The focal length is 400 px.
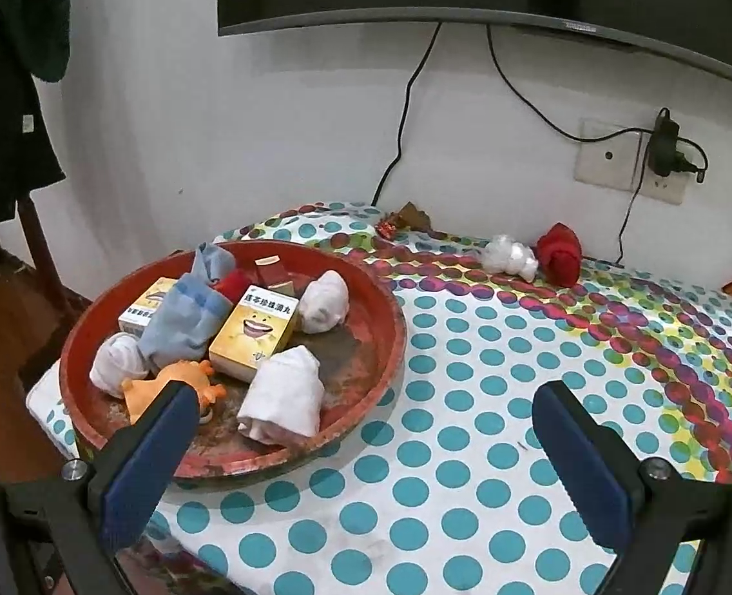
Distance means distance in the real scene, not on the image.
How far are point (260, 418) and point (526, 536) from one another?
19.4cm

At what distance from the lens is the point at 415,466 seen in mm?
266

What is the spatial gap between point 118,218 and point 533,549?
44.33 inches

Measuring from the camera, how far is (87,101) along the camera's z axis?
2.460ft

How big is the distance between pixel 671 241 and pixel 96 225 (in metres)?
1.388

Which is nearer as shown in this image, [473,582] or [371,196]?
[473,582]

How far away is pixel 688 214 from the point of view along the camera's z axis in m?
0.417

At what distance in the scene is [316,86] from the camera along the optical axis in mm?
543

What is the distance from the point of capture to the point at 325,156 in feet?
1.985

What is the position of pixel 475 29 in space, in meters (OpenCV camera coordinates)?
(0.145, -0.344, 0.416)

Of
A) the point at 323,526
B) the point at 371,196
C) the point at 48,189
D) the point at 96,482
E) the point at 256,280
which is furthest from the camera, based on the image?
the point at 48,189

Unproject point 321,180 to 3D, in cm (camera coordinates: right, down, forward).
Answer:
(-7.4, -19.2, 63.1)

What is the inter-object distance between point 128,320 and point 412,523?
12.37 inches

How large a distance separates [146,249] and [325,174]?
23.86 inches

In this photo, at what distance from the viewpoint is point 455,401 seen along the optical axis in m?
0.316

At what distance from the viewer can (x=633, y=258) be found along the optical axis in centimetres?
48.9

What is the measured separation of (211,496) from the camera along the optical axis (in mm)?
236

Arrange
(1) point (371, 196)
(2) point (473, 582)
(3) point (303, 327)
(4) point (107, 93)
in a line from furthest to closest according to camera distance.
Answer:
1. (4) point (107, 93)
2. (1) point (371, 196)
3. (3) point (303, 327)
4. (2) point (473, 582)

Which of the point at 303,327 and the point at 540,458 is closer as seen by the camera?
the point at 540,458

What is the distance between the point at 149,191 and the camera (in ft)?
2.665

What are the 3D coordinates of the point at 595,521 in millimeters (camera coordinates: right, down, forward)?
(50, 50, 66)

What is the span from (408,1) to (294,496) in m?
0.483

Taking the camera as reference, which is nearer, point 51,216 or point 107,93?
point 107,93
